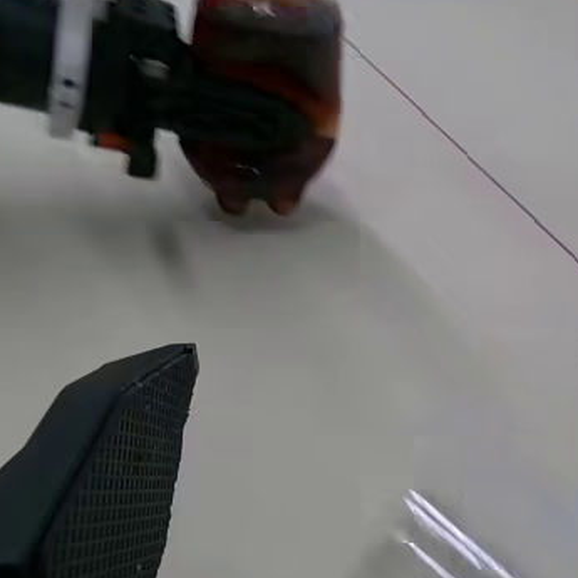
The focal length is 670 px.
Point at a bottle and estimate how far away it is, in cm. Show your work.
Location: (268, 15)
Endpoints: (193, 50), (338, 63)
Size in the image = √((338 - 193)² + (63 - 50)²) = 146 px
True size ≈ 6.7 cm
Depth = focal length × true size / size in the image = 670 × 6.7 / 146 = 30.7 cm
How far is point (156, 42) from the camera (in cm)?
27.4
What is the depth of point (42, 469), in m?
0.065
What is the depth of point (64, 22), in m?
0.255
